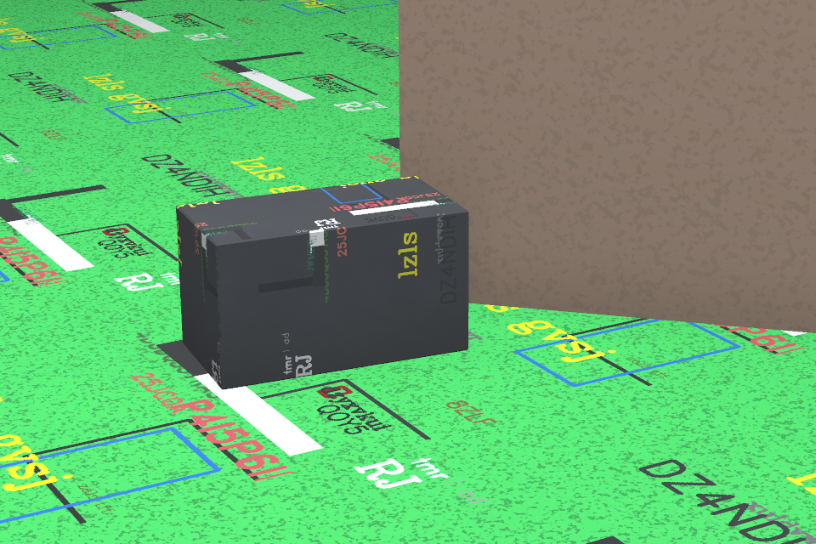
Distance of the spot at x=779, y=359 relative to the box seen at x=322, y=280? Tell me briefly.
The distance from the box seen at x=322, y=280 to the spot at x=779, y=359 is 22.3 centimetres.
Give the depth of the box seen at x=322, y=280 relative to the camera. Tell me briefly.
Relative to the camera, the box seen at x=322, y=280 sits at a depth of 87.9 centimetres.
The spot at x=787, y=117 is it farther from camera than the spot at x=171, y=15? True or false?
False.
What distance separates the spot at x=586, y=49 from the camera? Tell me briefly.
The depth of the spot at x=586, y=49 is 92.5 centimetres.
Tell me how far into the scene the spot at x=779, y=359 sits, measured from the camera. Tell me briefly.
In camera coordinates, the spot at x=779, y=359 has a depth of 90.8 centimetres.
How far away does the spot at x=462, y=428 sit from the point where this was shot? Tell me briefly.
The spot at x=462, y=428 appears at a camera distance of 83.4 centimetres.
Please give distance of the spot at x=776, y=293 from the spot at x=586, y=49. Tell me briefly.
The real-world distance between the spot at x=776, y=293 and the spot at x=586, y=49 is approximately 15.4 centimetres.
